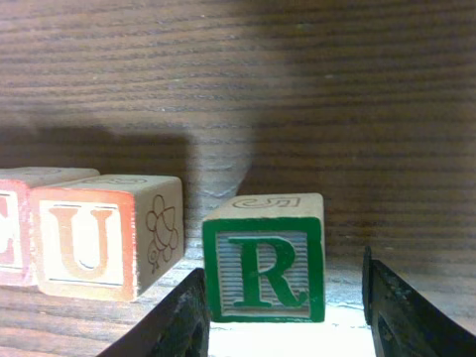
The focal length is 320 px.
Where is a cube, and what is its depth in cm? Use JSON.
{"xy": [262, 231], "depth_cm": 7.7}
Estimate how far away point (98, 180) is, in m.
0.098
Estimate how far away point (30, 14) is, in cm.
11.0
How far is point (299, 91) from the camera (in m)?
0.102
